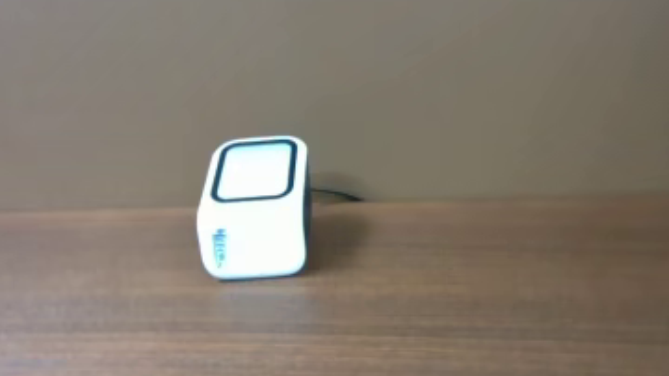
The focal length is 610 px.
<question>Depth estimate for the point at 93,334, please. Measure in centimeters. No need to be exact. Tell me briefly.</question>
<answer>Estimated at 47 cm.</answer>
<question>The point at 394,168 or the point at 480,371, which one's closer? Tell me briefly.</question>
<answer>the point at 480,371</answer>
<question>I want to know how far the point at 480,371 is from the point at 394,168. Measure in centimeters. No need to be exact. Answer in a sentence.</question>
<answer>They're about 29 cm apart.</answer>
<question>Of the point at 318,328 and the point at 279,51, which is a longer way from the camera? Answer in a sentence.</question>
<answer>I'd go with the point at 279,51.</answer>
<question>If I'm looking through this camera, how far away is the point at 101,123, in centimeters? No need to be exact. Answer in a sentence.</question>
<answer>The point at 101,123 sits about 67 cm away.</answer>
